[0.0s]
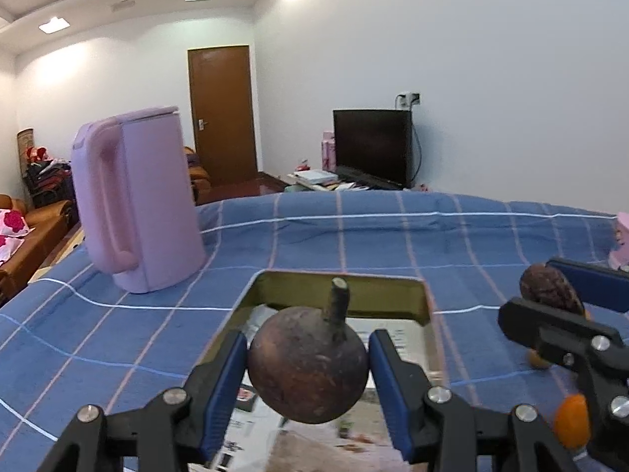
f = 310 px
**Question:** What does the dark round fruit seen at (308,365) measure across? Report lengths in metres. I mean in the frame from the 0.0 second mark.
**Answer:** about 0.04 metres

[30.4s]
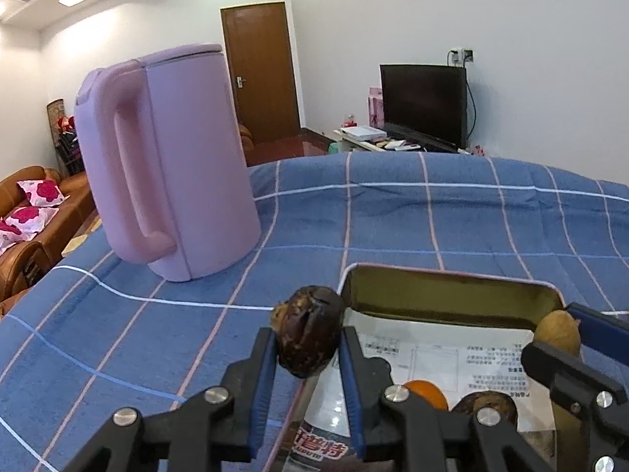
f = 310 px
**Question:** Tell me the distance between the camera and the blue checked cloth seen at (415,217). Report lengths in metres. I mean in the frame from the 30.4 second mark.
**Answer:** about 0.31 metres

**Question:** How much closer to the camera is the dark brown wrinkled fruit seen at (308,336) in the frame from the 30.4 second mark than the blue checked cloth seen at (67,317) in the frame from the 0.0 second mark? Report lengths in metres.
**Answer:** 0.16 metres

